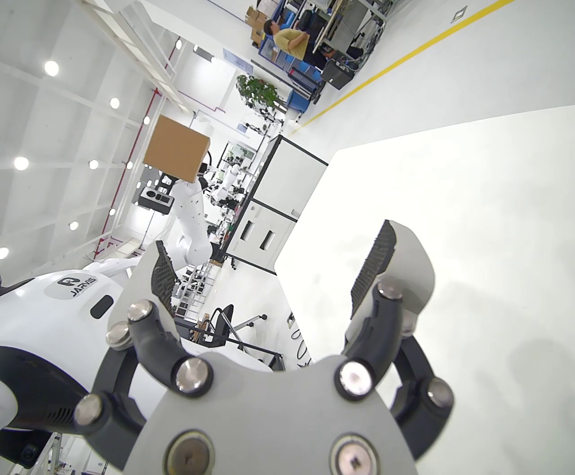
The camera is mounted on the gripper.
How far away does point (232, 76) sit from the point where this was shot, in feet? 19 feet
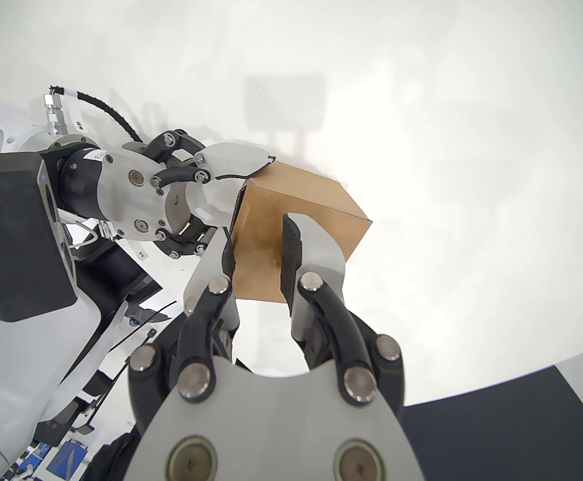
How far away does point (493, 406) sit from the point where this was shot, in feet? 1 foot
